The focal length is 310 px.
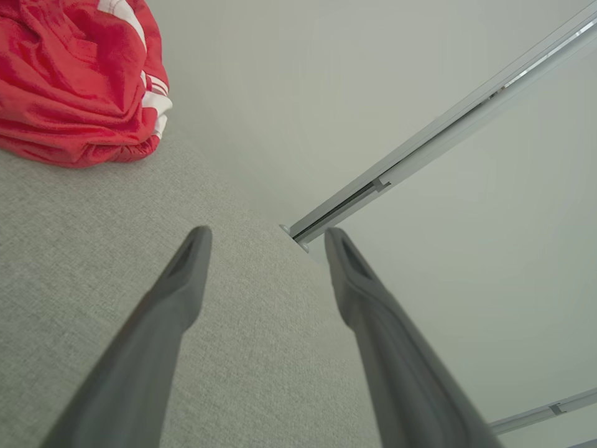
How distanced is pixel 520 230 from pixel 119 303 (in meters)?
0.870

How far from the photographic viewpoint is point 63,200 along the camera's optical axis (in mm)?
202

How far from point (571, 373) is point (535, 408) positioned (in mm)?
203

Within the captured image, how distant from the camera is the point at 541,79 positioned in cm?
59.5

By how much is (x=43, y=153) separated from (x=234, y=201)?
0.219 metres

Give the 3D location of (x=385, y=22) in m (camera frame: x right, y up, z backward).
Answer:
(0.163, 0.376, -0.560)

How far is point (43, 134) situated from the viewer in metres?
0.187

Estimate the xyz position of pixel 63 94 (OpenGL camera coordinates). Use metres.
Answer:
(-0.158, 0.088, -0.189)

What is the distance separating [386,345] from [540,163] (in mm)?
811

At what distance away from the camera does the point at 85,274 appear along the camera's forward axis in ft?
0.612

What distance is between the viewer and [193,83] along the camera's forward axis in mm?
626

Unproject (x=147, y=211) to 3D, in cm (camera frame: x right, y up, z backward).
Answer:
(-13.1, 1.1, -25.7)

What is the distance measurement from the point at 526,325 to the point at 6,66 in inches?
46.88

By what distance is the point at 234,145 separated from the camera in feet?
2.263

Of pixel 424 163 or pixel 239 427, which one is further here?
pixel 424 163

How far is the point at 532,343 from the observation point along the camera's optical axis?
947mm

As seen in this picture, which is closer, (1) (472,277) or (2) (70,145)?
(2) (70,145)

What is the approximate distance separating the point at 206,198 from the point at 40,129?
6.81 inches

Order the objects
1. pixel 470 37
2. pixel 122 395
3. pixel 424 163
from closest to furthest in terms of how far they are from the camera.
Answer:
pixel 122 395
pixel 470 37
pixel 424 163

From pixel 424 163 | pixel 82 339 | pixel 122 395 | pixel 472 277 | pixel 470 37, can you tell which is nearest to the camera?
pixel 122 395

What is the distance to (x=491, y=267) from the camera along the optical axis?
82.2 centimetres

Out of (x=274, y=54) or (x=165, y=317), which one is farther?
(x=274, y=54)

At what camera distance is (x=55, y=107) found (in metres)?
0.184
